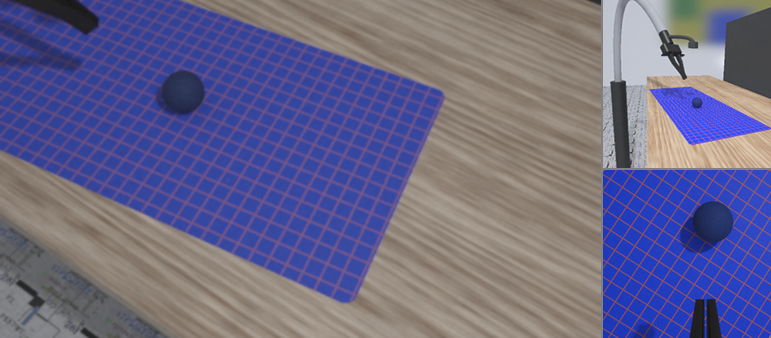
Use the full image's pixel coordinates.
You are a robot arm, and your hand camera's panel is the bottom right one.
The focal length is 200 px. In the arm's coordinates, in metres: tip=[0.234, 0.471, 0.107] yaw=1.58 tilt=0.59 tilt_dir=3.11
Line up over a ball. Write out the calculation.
Ball: pixel (713, 221)
Spot straight below the gripper: (702, 283)
Gap right in the image: about 0.009 m
Gap up in the image: about 0.060 m
Image right, in the arm's axes = (cos(yaw), sin(yaw)) = (cos(1.58), sin(1.58)) = (-0.009, 1.000)
Image up, in the arm's axes = (-sin(yaw), cos(yaw)) = (-1.000, -0.009)
Move = gap right * image right + gap up * image up = 0.009 * (-0.009, 1.000) + 0.060 * (-1.000, -0.009) = (-0.060, 0.008) m
New position = tip + move = (0.234, 0.471) + (-0.060, 0.008) = (0.174, 0.479) m
Length of the move = sqrt((-0.060)^2 + 0.008^2) = 0.061 m
Lined up already (within 0.02 m)? 0.061 >= 0.02, so no
